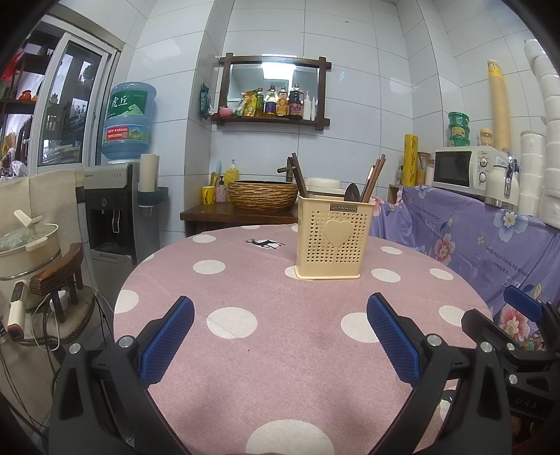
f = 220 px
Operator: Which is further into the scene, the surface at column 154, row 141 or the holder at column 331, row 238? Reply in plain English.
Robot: the surface at column 154, row 141
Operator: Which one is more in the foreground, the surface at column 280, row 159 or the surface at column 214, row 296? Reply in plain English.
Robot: The surface at column 214, row 296 is closer to the camera.
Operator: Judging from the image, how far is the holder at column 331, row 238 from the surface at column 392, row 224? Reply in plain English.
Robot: ~748 mm
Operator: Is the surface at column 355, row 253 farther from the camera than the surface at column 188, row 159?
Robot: no
